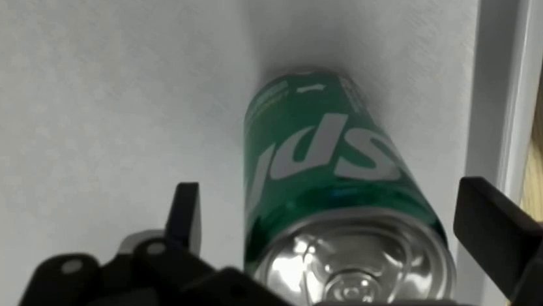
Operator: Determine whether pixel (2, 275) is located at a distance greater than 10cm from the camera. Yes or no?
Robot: Yes.
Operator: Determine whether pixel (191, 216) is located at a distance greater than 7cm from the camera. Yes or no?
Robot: Yes.
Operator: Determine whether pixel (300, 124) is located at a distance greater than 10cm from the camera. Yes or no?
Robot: Yes.
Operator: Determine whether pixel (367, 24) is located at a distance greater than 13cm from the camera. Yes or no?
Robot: Yes.
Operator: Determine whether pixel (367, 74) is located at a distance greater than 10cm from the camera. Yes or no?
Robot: Yes.
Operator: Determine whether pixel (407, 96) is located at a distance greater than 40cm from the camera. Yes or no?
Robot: No.
